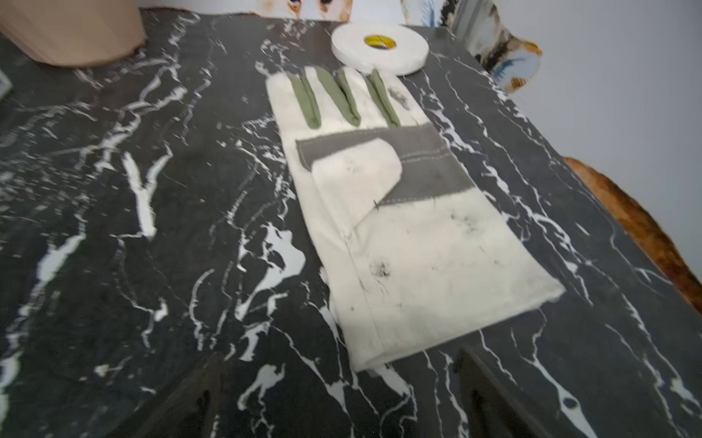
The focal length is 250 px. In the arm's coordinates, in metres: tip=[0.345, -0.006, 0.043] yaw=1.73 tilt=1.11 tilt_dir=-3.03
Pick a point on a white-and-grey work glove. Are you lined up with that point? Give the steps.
White-and-grey work glove: at (399, 227)
Going straight down, the gripper lands at: (336, 374)
Gap right in the picture ≈ 0.040 m
Gap up in the picture ≈ 0.081 m
Picture right, in the arm's axes = (cos(yaw), sin(yaw)) = (cos(1.73), sin(1.73)) = (-0.159, 0.987)
Picture up, in the arm's axes = (-sin(yaw), cos(yaw)) = (-0.987, -0.159)
Move = gap right × picture right + gap up × picture up = 0.040 × (-0.159, 0.987) + 0.081 × (-0.987, -0.159) = (-0.086, 0.027) m
New position = tip + move = (0.345, -0.006) + (-0.086, 0.027) = (0.259, 0.021) m
Distance to move = √((-0.086)² + 0.027²) = 0.090 m
Lined up (within 0.02 m)? 0.090 ≥ 0.02, so no
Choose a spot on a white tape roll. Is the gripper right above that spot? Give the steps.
White tape roll: at (379, 49)
Going straight down, the gripper lands at: (336, 374)
Gap right in the picture ≈ 0.047 m
Gap up in the picture ≈ 0.330 m
Picture right, in the arm's axes = (cos(yaw), sin(yaw)) = (cos(1.73), sin(1.73)) = (-0.159, 0.987)
Picture up, in the arm's axes = (-sin(yaw), cos(yaw)) = (-0.987, -0.159)
Move = gap right × picture right + gap up × picture up = 0.047 × (-0.159, 0.987) + 0.330 × (-0.987, -0.159) = (-0.333, -0.006) m
New position = tip + move = (0.345, -0.006) + (-0.333, -0.006) = (0.012, -0.012) m
Distance to move = √((-0.333)² + (-0.006)²) = 0.333 m
Lined up (within 0.02 m)? 0.333 ≥ 0.02, so no
